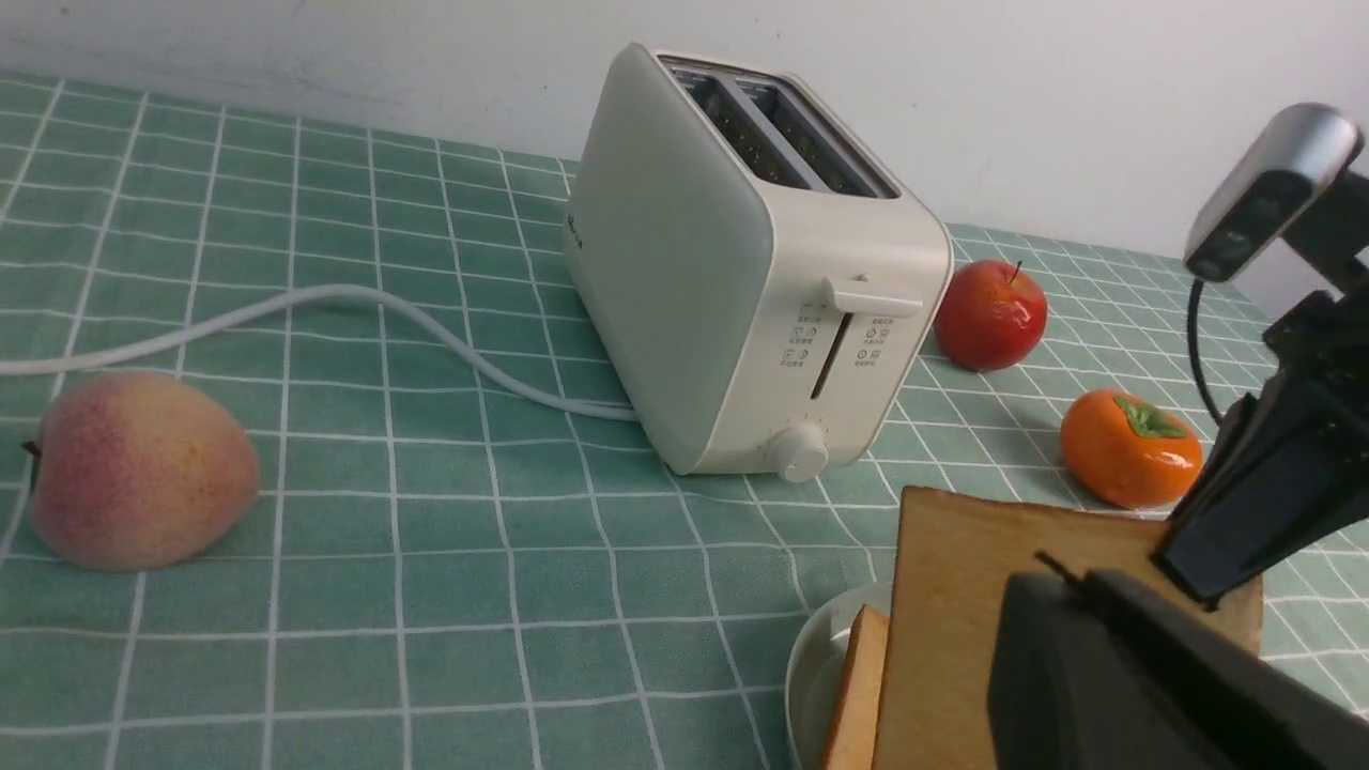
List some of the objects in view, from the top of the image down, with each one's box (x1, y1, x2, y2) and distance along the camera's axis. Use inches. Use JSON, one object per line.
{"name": "white toaster", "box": [564, 44, 953, 482], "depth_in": 17.1}
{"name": "red apple", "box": [934, 260, 1047, 371], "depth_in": 27.3}
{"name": "pink peach", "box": [31, 372, 260, 571], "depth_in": 13.5}
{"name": "orange persimmon", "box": [1060, 388, 1202, 509], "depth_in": 24.1}
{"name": "white plate", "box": [785, 583, 892, 770], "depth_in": 17.7}

